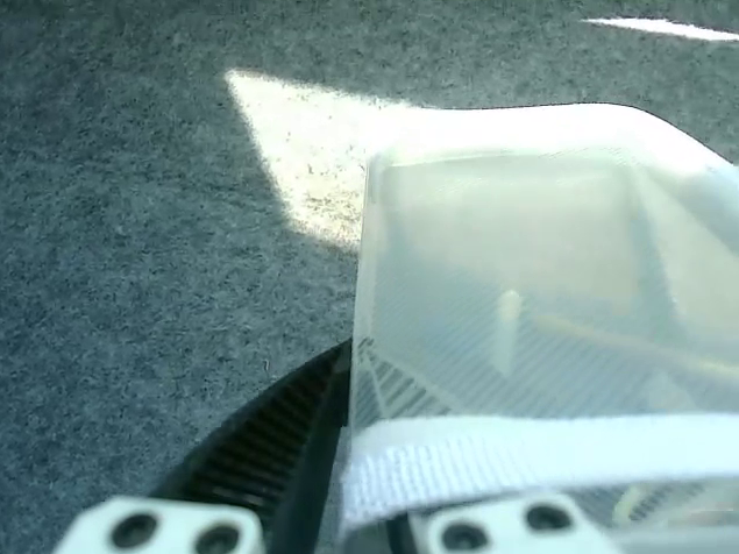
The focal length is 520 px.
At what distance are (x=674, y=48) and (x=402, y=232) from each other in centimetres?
17.9

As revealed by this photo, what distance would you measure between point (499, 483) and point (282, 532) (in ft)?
0.113

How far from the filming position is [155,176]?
0.894ft

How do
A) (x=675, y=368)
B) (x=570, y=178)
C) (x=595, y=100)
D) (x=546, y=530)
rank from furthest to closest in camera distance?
(x=595, y=100) > (x=570, y=178) > (x=675, y=368) > (x=546, y=530)

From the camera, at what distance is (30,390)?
247mm

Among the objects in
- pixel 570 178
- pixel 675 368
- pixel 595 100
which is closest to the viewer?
pixel 675 368

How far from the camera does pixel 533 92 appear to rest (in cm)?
27.3

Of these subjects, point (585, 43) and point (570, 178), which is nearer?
point (570, 178)

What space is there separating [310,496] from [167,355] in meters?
0.175

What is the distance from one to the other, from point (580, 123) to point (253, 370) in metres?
0.194

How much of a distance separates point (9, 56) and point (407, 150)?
233mm

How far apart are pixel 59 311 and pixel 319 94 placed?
16.9cm

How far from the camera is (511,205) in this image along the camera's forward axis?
23.9 cm

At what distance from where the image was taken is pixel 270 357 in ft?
0.803

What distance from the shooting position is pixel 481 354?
8.55 inches

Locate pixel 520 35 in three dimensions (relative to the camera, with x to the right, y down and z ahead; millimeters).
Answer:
(81, -129, 282)

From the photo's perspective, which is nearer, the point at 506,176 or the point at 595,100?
the point at 506,176

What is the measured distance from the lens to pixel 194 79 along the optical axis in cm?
28.6

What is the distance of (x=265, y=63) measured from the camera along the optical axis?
0.939 feet

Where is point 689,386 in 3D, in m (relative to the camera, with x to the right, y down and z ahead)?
(0.128, 0.044, 0.211)

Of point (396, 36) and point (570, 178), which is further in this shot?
point (396, 36)

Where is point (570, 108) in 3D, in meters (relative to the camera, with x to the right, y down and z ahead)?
(0.102, -0.085, 0.267)

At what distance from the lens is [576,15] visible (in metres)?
0.283
